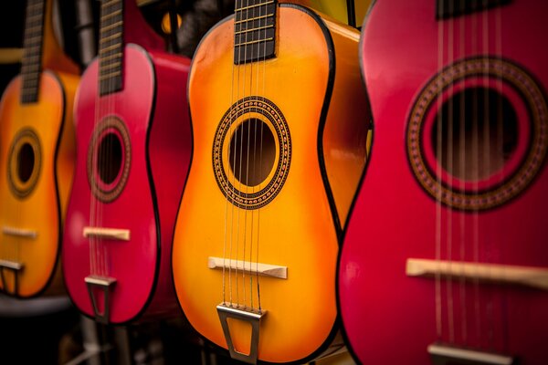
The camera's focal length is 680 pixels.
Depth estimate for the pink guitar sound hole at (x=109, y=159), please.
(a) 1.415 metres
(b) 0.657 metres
b
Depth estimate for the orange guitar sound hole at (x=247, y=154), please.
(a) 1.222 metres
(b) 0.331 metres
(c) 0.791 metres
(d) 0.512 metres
d
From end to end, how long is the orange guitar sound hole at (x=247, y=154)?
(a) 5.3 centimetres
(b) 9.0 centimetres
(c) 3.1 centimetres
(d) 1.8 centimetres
b
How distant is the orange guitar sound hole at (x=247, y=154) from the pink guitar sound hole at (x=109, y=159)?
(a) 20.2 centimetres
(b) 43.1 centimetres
a
